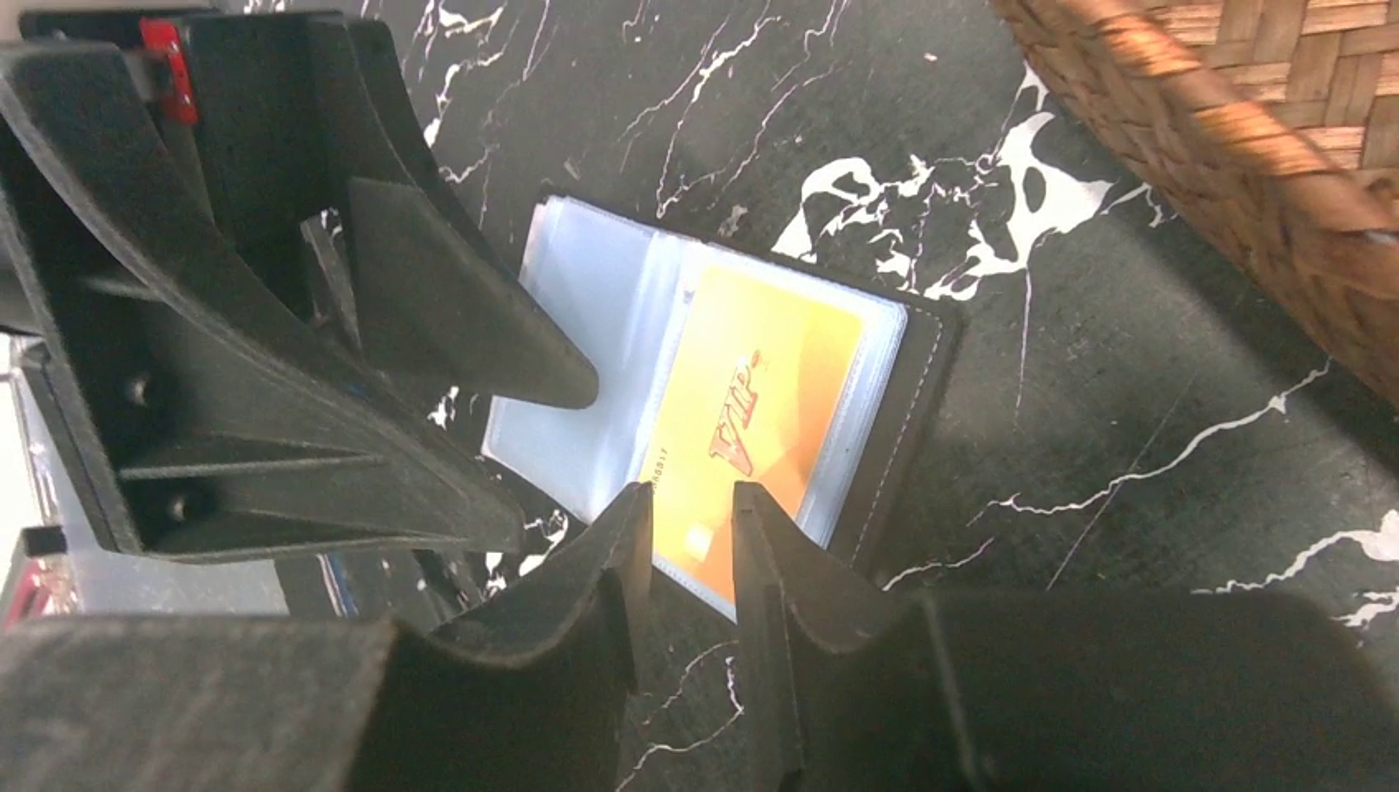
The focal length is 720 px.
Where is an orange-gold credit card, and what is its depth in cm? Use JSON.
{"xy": [769, 345], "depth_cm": 19.2}
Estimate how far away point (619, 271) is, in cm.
22.5
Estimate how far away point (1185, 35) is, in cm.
14.0
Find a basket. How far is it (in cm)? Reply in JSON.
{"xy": [1236, 91], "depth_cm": 7.4}
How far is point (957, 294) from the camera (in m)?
0.171
